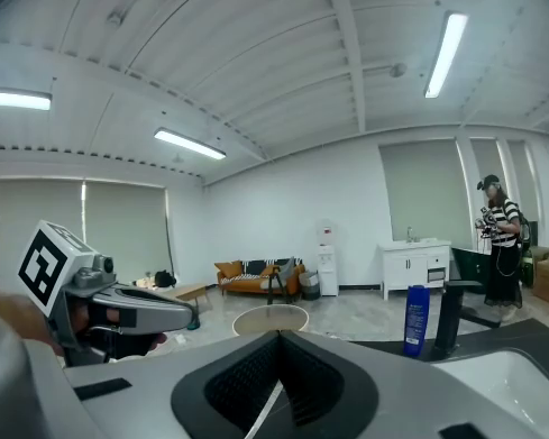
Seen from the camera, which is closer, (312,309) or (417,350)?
(417,350)

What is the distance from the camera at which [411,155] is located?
2393 millimetres

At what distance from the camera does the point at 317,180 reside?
3061mm

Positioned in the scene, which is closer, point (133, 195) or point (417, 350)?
point (417, 350)

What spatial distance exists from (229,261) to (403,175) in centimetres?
392.3

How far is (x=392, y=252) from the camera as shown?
6.627ft

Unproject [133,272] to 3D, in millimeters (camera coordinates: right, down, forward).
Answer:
(-2707, 901, 2605)

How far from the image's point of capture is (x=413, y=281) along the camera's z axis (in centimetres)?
184.6

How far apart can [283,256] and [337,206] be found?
139.5 cm

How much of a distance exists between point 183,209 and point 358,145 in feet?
12.456

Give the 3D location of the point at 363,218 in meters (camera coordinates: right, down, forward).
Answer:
(1.487, -0.049, 2.661)

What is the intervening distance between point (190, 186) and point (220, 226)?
119.6 cm

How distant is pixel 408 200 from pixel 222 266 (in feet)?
11.896

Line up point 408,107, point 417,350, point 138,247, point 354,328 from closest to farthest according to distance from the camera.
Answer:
point 417,350 < point 354,328 < point 408,107 < point 138,247

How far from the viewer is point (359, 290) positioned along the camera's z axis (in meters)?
2.559

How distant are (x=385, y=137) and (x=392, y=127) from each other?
0.263m

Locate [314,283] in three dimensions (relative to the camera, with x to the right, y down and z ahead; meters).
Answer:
(0.641, 1.007, 2.508)

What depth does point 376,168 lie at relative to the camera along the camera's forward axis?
2.613 m

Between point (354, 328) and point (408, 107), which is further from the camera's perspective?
point (408, 107)

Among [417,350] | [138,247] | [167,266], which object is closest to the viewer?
[417,350]

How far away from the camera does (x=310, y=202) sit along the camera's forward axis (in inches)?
121.67

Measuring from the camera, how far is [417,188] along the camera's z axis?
2327 mm

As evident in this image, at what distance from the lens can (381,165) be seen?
2584 millimetres
